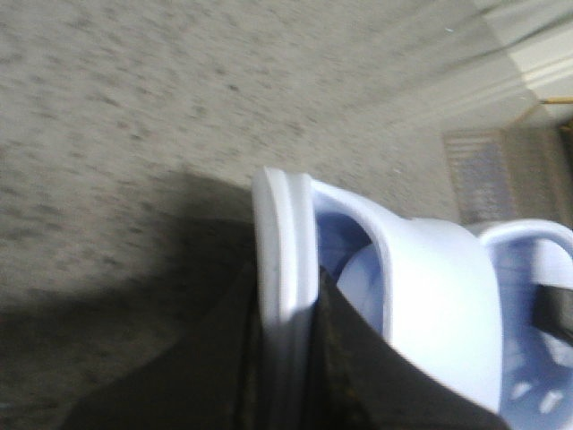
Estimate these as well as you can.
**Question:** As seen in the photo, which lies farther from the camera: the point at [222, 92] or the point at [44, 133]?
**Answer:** the point at [222, 92]

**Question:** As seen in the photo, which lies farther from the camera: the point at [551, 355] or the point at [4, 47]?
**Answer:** the point at [551, 355]

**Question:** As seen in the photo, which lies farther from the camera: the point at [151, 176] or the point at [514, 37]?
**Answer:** the point at [514, 37]

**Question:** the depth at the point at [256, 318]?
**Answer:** 0.100m

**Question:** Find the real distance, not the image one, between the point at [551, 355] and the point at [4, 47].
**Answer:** 0.331m

